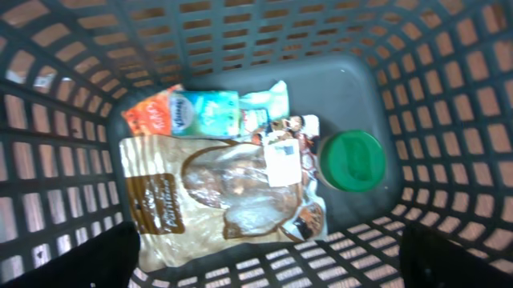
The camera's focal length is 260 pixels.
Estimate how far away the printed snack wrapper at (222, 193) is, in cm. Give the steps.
True span: about 21.6 cm
Edges: (130, 205), (316, 182)
Apparent span = sqrt((316 - 130)^2 + (205 - 182)^2) = 187 px
Distance = focal length * true span / apparent span = 260 * 21.6 / 187 = 30.0 cm
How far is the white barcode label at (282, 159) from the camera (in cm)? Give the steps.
True span: about 5.1 cm
Edges: (280, 141), (285, 185)
Apparent span = sqrt((285 - 280)^2 + (185 - 141)^2) = 44 px
Distance = focal length * true span / apparent span = 260 * 5.1 / 44 = 30.1 cm
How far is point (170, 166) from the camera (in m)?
0.29
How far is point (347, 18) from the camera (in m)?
0.27
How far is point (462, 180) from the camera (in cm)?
27.6
